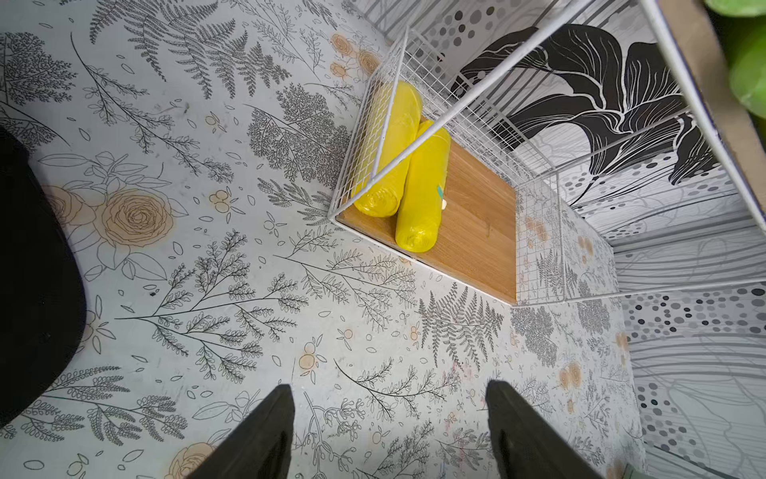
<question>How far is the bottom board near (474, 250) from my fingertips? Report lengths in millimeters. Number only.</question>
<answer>296</answer>
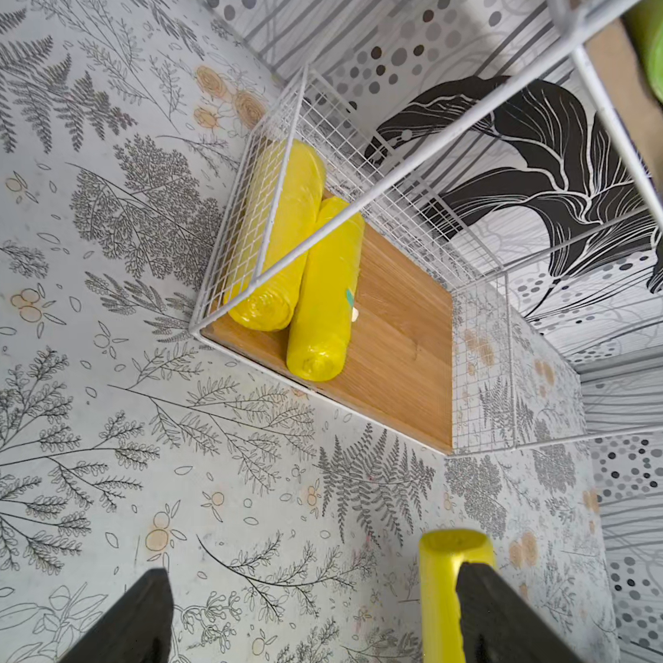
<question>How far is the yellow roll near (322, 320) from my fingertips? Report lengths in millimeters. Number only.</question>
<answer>199</answer>
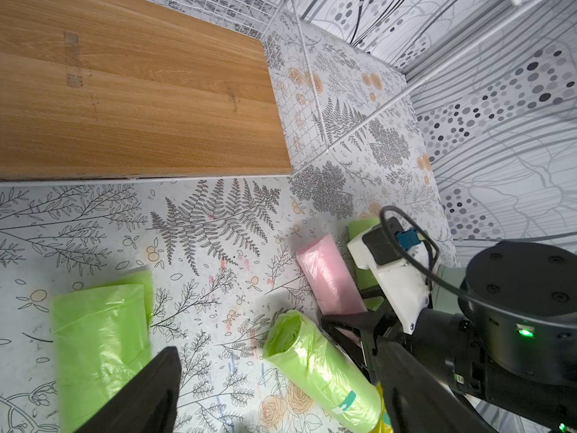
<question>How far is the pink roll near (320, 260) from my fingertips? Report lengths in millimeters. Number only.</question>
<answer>202</answer>
